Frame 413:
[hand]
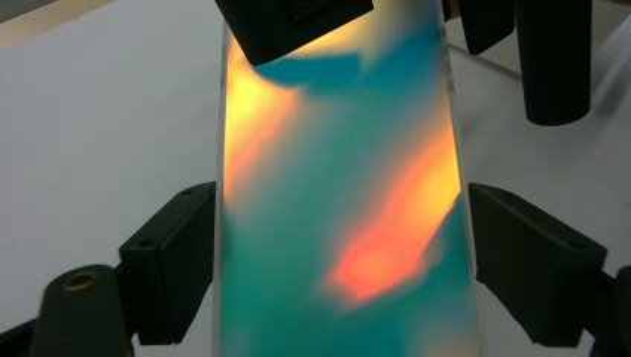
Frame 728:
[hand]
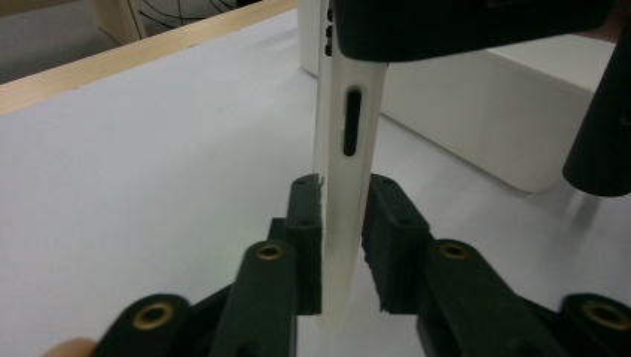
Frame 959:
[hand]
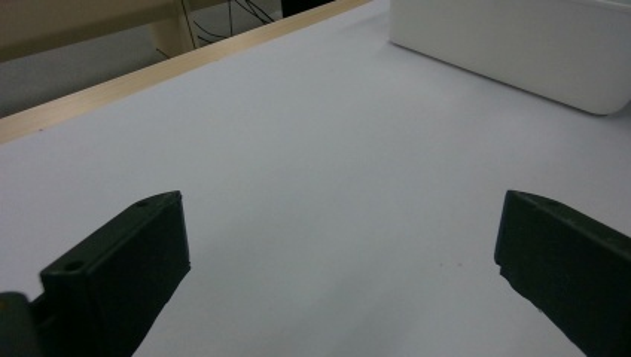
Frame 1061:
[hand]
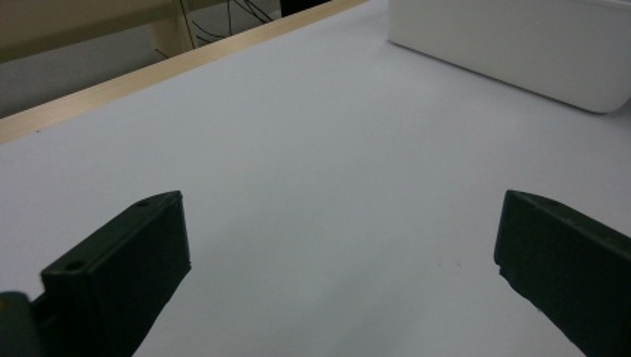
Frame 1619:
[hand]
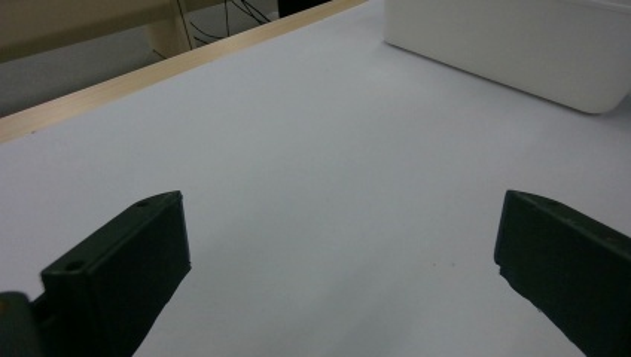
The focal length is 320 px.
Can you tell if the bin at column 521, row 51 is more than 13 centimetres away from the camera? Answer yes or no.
yes
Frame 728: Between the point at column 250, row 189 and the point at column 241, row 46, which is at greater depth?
the point at column 241, row 46
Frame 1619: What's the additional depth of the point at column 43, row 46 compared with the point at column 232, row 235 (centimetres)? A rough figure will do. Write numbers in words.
one hundred four centimetres
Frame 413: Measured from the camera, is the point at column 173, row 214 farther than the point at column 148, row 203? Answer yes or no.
no
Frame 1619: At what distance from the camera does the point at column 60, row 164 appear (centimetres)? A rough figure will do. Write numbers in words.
twenty-seven centimetres
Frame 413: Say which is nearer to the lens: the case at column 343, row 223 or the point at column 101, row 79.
the case at column 343, row 223
